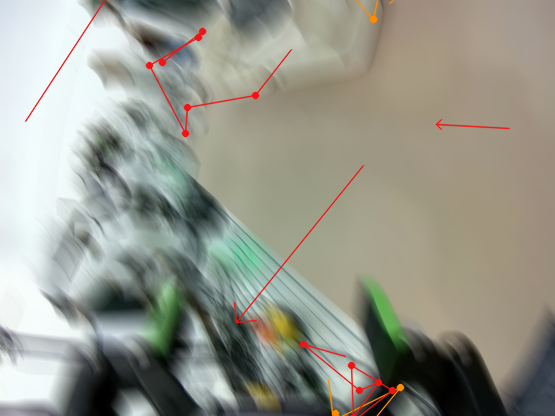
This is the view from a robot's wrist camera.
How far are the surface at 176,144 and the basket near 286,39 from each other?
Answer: Just about 273.0cm.
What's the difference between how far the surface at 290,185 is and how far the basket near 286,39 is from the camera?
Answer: It's 14.3cm farther away.
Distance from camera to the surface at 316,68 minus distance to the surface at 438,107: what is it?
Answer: It's 17.9cm farther away.
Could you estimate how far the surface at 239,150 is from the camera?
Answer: Looks like 74.9cm.
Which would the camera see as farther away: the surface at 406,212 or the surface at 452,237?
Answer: That would be the surface at 406,212.
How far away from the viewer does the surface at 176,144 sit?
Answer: Roughly 287.8cm from the viewpoint.
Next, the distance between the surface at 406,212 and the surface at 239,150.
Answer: It's about 51.6cm.
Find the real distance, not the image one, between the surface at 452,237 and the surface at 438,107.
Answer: About 13.5cm, straight-line.
